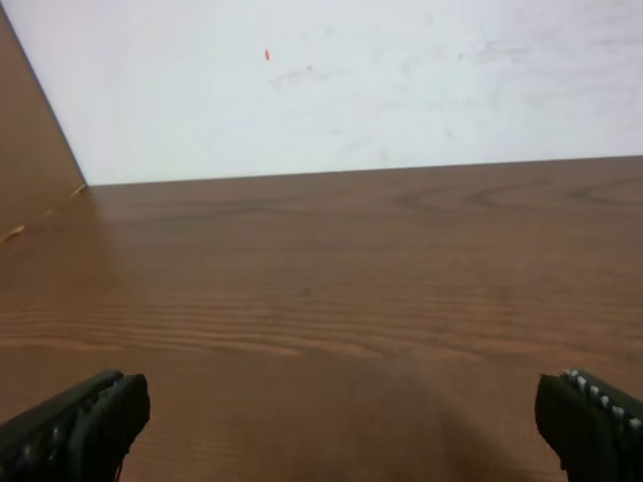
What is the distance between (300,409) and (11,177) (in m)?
0.553

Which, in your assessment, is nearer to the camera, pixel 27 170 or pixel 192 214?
pixel 192 214

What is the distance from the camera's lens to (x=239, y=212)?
57.4cm

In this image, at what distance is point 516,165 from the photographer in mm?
567

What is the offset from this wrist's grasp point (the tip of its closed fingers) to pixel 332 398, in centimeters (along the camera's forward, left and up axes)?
(20.6, -0.4, -7.5)

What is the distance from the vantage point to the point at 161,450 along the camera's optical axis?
288 mm

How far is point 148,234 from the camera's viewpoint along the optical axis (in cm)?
55.7

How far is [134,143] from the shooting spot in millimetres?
678

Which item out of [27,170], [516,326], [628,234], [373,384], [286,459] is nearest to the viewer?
[286,459]

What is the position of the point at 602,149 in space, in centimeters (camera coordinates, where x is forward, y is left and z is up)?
(54.2, -36.4, 11.9)

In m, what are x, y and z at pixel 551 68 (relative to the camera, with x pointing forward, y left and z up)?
(0.508, -0.277, 0.208)

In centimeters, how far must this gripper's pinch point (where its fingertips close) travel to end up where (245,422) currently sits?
22.7

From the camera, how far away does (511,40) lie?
502 millimetres

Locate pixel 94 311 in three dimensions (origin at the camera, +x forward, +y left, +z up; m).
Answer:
(0.433, 0.220, -0.068)

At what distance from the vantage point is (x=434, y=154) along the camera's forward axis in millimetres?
592

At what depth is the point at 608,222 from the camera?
1.393 feet

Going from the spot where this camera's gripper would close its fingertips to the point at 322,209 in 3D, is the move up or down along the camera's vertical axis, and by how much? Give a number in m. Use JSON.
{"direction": "up", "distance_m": 0.073}

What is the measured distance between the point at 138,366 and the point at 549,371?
1.025ft

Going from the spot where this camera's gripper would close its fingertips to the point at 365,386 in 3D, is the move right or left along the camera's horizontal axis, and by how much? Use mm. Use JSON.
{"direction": "right", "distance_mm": 27}

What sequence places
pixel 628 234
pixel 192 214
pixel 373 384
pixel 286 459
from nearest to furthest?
pixel 286 459 → pixel 373 384 → pixel 628 234 → pixel 192 214

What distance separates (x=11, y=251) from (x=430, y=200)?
0.535 meters

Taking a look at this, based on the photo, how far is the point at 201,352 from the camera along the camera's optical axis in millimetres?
361

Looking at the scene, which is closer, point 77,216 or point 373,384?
point 373,384

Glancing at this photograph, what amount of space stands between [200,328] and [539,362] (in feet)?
0.898

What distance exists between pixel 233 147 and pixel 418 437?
499mm
